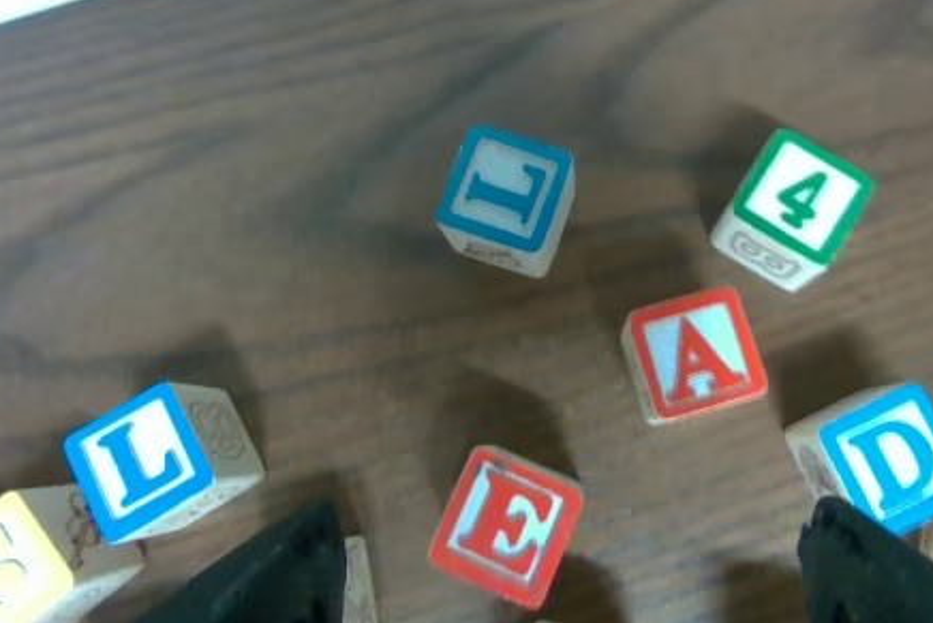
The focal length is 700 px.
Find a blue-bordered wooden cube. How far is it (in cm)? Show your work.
Location: (874, 448)
Edge pixels: (849, 398), (913, 527)
Apparent size = √((913 − 849)² + (527 − 398)²) = 144 px
True size ≈ 3.4 cm
Distance from the camera = focal length × true size ÷ apparent size = 700 × 3.4 ÷ 144 = 16.5 cm
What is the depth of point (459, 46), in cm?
23.0
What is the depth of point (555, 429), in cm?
20.3
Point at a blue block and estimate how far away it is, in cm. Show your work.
Location: (138, 454)
Edge pixels: (83, 493), (195, 435)
Apparent size = √((195 − 83)² + (493 − 435)²) = 126 px
True size ≈ 3.0 cm
Distance from the camera = focal length × true size ÷ apparent size = 700 × 3.0 ÷ 126 = 16.7 cm
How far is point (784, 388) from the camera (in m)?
0.205
